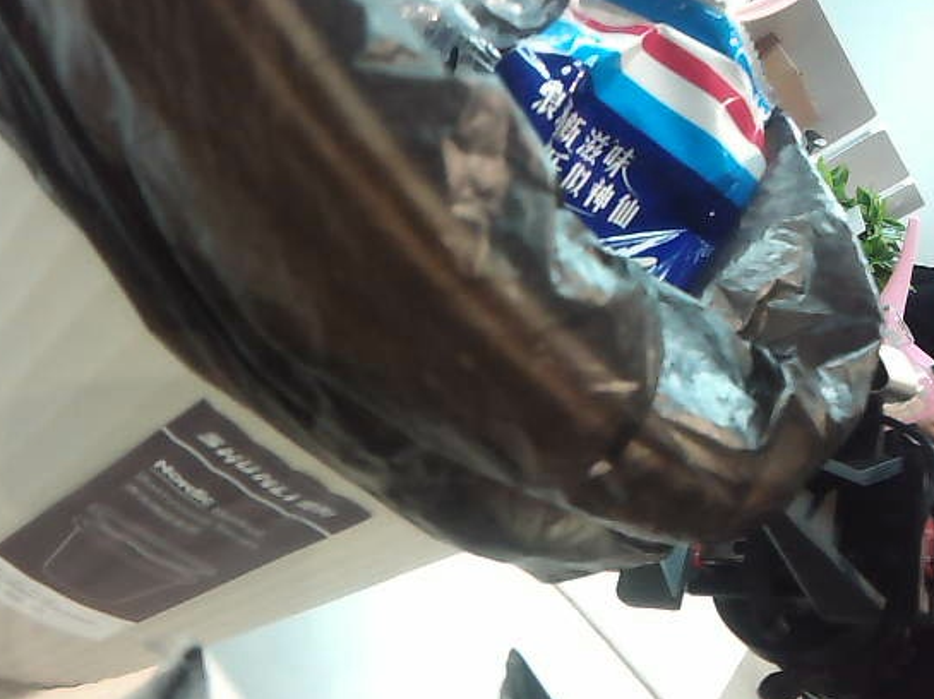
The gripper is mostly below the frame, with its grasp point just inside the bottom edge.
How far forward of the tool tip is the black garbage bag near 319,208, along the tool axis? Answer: approx. 2.6 cm
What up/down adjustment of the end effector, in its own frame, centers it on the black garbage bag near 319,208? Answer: 5.0 cm up
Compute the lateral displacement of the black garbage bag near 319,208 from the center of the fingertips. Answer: 0.4 cm left
